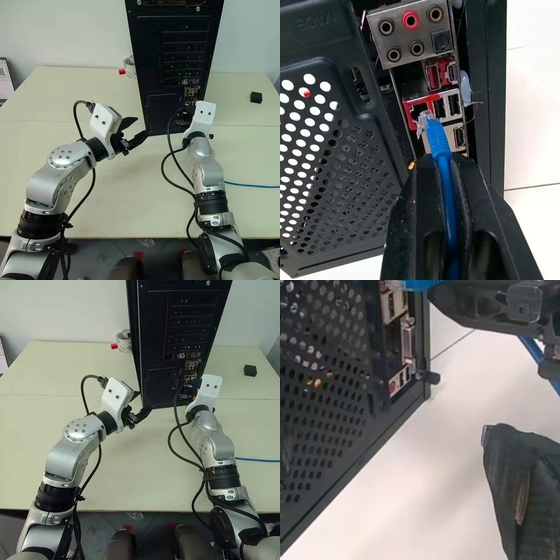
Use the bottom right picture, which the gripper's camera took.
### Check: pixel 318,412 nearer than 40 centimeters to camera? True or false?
true

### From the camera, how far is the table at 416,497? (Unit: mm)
290 millimeters

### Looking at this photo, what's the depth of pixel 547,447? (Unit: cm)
9 centimeters

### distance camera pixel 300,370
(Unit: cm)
21 centimeters

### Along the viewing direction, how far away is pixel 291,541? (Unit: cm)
26 centimeters

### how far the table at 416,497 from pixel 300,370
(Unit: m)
0.12 meters

